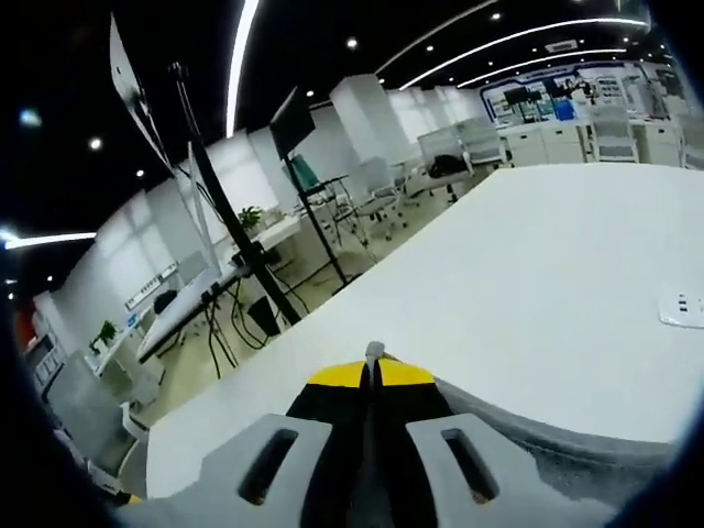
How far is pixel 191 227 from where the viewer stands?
11.432 feet

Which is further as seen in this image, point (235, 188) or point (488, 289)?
point (235, 188)

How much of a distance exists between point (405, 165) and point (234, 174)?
122.99 inches

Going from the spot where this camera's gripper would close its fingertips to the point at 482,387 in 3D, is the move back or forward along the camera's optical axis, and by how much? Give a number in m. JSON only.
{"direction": "forward", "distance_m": 0.022}

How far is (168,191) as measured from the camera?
10.361 ft

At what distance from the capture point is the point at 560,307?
0.168 m

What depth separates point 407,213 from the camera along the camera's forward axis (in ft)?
10.985

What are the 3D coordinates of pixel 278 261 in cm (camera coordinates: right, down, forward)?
(-119.6, 6.0, 312.3)

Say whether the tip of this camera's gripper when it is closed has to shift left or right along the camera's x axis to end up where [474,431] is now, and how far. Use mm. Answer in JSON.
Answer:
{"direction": "right", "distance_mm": 20}

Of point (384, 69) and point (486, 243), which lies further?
point (384, 69)

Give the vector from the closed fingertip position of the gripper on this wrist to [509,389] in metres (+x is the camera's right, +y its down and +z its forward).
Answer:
(0.102, 0.049, 0.006)

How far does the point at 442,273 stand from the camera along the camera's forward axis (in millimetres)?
323

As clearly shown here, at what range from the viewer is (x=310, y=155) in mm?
4188

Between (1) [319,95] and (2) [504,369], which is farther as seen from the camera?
(1) [319,95]

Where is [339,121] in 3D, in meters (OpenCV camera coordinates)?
(-0.530, -2.888, 4.363)

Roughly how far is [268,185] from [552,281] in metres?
4.634

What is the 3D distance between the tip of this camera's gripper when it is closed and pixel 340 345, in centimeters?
16.5

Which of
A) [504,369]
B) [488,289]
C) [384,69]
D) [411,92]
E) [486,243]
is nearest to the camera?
[504,369]

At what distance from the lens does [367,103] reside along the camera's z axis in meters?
3.486

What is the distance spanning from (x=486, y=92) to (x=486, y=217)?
6.917 meters

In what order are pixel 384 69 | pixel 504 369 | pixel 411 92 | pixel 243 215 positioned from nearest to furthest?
pixel 504 369 < pixel 243 215 < pixel 384 69 < pixel 411 92

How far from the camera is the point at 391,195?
2902 mm

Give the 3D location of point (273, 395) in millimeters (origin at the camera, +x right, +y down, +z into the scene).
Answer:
(-111, 169, 232)

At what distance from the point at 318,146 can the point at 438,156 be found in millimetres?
2963

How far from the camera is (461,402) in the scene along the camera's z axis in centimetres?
14.7

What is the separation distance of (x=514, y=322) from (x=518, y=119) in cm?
569.7

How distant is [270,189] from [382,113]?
2544 millimetres
